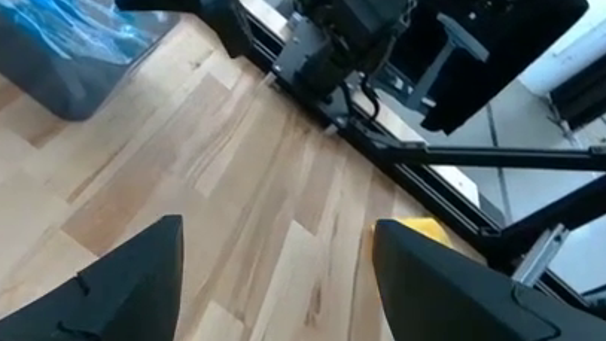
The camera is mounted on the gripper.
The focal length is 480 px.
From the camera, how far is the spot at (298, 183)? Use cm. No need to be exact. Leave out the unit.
56
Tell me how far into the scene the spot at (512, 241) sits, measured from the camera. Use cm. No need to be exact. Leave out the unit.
73
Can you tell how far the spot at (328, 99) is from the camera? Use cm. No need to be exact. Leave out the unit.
67
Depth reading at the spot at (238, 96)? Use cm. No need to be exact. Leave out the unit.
58
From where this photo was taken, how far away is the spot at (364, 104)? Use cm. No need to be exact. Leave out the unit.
75
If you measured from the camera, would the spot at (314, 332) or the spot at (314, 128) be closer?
spot at (314, 332)
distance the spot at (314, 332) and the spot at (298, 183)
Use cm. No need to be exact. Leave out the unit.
18
